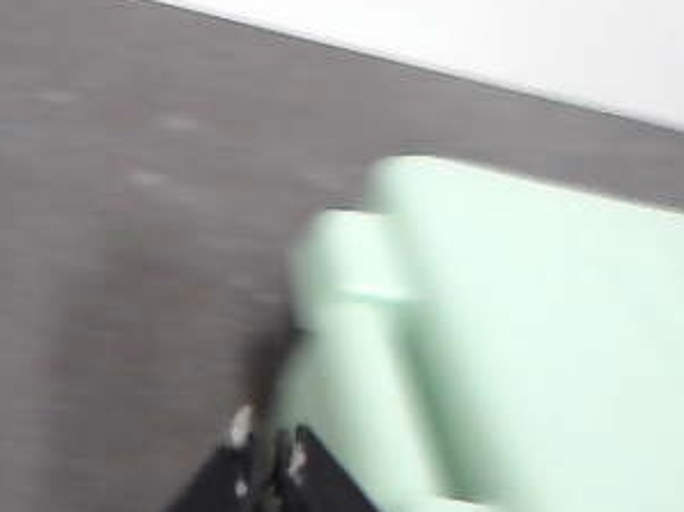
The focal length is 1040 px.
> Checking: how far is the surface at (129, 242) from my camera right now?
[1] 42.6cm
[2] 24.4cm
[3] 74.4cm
1
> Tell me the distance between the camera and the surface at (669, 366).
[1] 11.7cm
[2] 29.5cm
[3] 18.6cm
2
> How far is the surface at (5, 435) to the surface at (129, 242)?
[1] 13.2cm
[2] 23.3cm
1
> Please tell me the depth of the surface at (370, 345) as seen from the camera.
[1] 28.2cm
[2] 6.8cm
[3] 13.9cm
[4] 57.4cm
1
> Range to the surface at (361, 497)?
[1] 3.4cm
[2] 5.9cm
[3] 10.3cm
3
